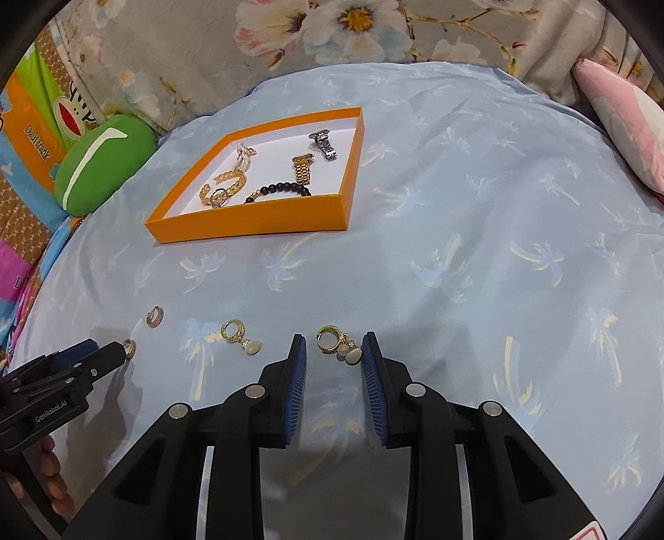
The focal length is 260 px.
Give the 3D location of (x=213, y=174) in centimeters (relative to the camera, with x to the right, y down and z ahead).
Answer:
(-16.4, -14.4, 30.4)

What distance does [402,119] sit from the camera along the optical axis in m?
0.29

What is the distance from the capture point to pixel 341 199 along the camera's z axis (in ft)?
0.53

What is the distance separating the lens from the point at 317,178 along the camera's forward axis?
23.4cm

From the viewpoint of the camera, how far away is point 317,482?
90mm

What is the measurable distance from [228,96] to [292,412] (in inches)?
26.89

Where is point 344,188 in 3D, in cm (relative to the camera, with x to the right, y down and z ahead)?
(0.8, -6.3, 17.1)

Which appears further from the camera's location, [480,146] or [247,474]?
[480,146]

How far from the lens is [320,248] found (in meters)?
0.17

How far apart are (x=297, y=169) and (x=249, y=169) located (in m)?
0.09

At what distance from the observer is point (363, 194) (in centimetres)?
20.4

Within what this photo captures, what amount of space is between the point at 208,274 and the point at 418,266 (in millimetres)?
154

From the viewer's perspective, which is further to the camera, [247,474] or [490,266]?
[490,266]

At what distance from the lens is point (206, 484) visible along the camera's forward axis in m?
0.09

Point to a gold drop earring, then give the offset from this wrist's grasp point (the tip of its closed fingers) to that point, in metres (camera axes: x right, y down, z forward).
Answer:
[336,339], offset (0.000, -0.005, 0.004)

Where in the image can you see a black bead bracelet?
(278, 189)

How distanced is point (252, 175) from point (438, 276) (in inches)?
9.12

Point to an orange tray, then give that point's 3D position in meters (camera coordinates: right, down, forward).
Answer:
(248, 226), at (-0.067, -0.042, 0.193)

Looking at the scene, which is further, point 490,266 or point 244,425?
point 490,266

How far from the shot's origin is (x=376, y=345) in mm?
109
